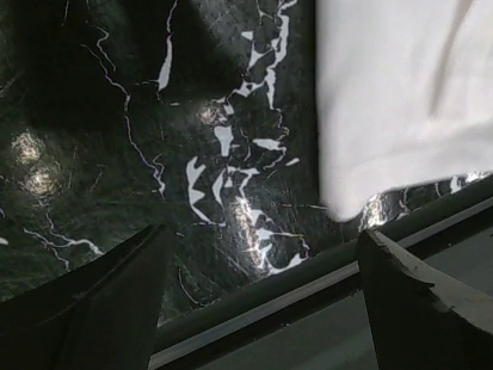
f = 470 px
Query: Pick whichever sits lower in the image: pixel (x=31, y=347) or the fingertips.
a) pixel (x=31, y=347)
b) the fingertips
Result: a) pixel (x=31, y=347)
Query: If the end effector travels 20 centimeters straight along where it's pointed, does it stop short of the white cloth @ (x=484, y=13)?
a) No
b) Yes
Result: a) No
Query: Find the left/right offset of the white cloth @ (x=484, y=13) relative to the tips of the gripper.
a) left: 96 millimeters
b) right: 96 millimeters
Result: b) right: 96 millimeters
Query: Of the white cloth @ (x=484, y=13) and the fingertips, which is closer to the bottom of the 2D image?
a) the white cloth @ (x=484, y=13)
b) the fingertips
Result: b) the fingertips
